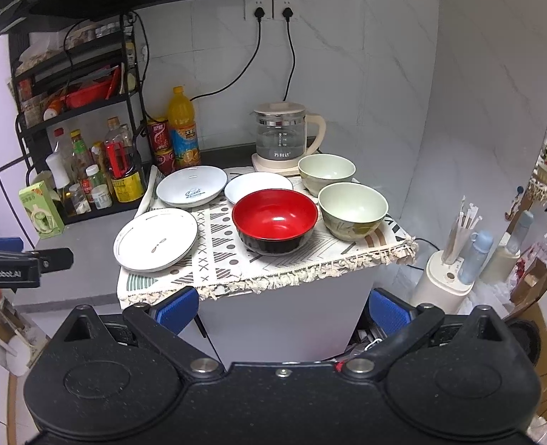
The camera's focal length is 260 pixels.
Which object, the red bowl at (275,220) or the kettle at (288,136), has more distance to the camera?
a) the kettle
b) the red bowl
a
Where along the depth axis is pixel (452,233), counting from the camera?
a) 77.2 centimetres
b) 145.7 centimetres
a
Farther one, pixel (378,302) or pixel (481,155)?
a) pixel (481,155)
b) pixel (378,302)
a
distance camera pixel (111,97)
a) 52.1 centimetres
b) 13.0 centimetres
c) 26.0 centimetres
a
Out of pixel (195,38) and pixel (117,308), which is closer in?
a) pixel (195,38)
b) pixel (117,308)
b
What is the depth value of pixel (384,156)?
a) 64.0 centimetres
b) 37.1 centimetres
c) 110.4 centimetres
c
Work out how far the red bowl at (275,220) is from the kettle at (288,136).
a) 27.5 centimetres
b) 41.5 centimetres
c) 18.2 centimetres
a
